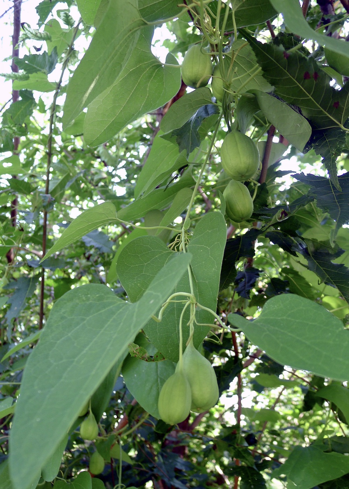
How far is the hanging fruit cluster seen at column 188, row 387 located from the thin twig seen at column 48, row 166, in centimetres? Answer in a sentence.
Measured point to point, the hanging fruit cluster seen at column 188, row 387 and the thin twig seen at column 48, row 166 are 49.4 cm apart.
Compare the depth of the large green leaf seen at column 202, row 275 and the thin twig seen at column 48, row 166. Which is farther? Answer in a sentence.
Between the large green leaf seen at column 202, row 275 and the thin twig seen at column 48, row 166, the object deeper in the scene is the thin twig.
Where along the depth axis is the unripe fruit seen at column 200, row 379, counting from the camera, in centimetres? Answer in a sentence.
From the viewpoint of this photo, the unripe fruit seen at column 200, row 379 is 38.3 cm away.
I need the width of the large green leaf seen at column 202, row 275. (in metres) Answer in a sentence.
To grasp the large green leaf seen at column 202, row 275, the gripper must open about 0.083 m.
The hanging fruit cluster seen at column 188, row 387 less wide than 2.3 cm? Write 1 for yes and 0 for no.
0
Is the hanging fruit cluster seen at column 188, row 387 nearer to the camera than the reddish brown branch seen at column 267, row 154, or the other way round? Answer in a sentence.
In this photo, of the reddish brown branch seen at column 267, row 154 and the hanging fruit cluster seen at column 188, row 387, the one closer to the camera is the hanging fruit cluster.
